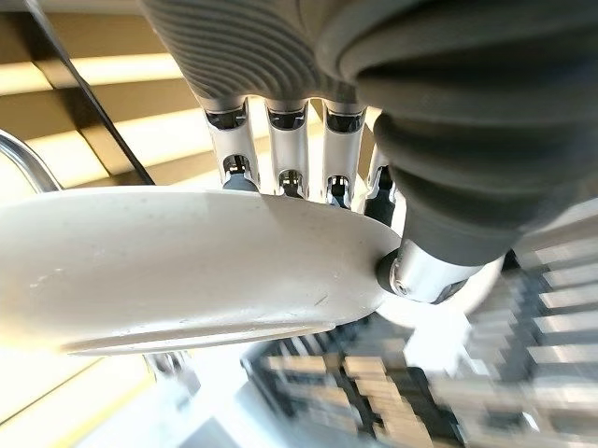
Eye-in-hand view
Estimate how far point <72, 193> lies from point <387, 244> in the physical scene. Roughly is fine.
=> ~0.09 m.
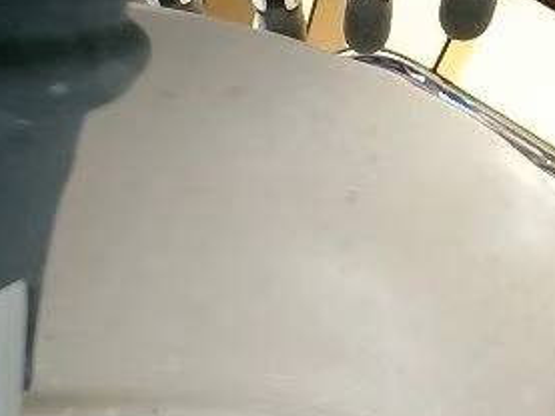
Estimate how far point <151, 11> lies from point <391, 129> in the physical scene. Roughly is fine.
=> ~0.04 m.
